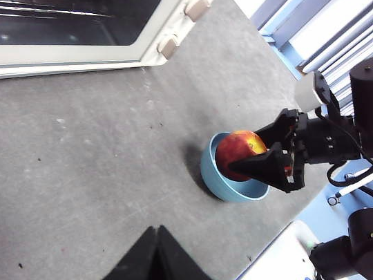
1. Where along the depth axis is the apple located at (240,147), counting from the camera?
approx. 461 millimetres
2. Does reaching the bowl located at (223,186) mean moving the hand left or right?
right
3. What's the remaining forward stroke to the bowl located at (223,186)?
approx. 301 millimetres
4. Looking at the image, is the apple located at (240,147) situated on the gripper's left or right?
right
